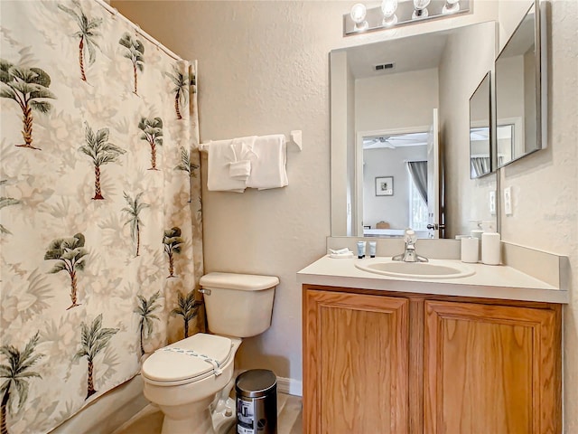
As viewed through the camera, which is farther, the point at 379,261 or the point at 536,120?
the point at 379,261

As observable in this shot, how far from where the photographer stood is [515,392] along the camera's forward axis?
0.97 m

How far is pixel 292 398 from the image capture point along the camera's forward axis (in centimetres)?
178

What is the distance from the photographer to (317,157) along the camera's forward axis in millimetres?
1741

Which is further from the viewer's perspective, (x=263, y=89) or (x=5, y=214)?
(x=263, y=89)

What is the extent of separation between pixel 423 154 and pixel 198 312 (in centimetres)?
169

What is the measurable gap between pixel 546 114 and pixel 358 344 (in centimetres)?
104

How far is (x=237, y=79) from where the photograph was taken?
1900mm

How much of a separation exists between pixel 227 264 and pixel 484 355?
1442mm

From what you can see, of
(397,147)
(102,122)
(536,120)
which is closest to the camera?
(536,120)

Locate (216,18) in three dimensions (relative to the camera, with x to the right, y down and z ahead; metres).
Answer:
(-0.48, -1.31, 1.95)

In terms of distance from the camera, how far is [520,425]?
0.97 m

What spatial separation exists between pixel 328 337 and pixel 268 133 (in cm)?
123

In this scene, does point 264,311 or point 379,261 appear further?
point 264,311

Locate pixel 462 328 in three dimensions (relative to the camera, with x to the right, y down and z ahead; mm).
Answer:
(608, 390, 1031)

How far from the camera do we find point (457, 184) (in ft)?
5.14

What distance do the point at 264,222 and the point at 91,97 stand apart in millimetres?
1074

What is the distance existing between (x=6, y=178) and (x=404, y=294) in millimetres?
1496

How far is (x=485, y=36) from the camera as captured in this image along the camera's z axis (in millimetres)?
1439

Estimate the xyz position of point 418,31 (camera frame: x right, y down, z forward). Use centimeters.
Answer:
(68, -98, 156)

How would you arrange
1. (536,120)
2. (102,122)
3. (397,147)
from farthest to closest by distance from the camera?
(397,147)
(102,122)
(536,120)

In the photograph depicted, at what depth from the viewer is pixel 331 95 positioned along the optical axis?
1.70m

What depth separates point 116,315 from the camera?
4.70 feet
